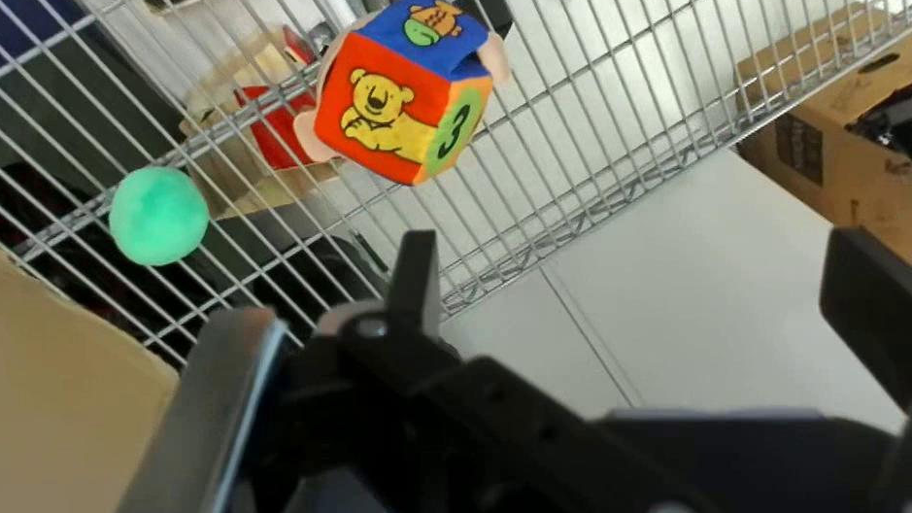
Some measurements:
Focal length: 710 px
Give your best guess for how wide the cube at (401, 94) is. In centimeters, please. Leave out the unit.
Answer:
11.0
